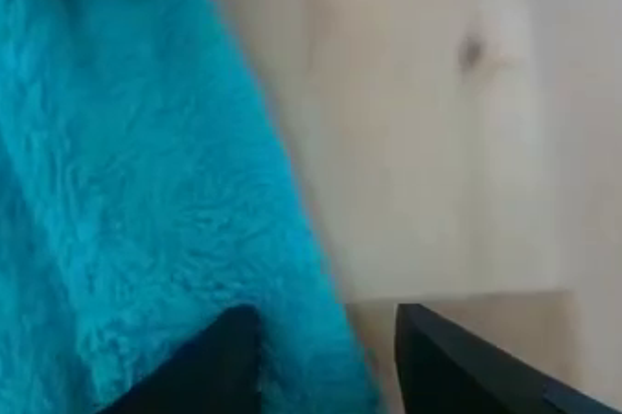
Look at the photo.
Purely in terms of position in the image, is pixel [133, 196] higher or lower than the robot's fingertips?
higher
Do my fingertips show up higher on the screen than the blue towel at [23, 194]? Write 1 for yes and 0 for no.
0
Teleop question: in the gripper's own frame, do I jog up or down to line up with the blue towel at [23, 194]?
up
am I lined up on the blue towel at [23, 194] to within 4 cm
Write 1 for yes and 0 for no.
0
